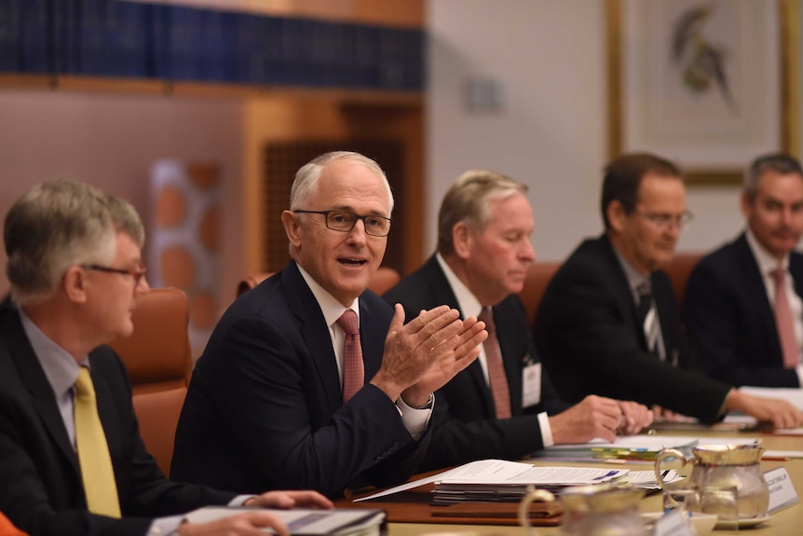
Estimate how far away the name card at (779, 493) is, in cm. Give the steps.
Edges: (769, 470), (784, 509)
Physical size ≈ 8.2 cm
Size in pixels = √((784 - 769)² + (509 - 470)²) = 42 px
Focal length ≈ 1920 px
Distance = focal length × physical size / size in pixels = 1920 × 8.2 / 42 = 374.9 cm
